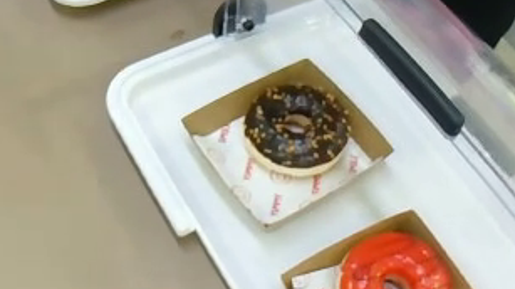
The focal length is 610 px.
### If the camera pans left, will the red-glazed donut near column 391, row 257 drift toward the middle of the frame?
no

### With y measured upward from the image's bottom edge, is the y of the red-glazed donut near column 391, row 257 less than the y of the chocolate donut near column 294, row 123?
yes

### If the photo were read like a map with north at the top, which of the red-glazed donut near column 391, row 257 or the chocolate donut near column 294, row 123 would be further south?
the red-glazed donut

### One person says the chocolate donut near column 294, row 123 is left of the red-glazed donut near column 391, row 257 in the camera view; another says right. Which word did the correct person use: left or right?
left

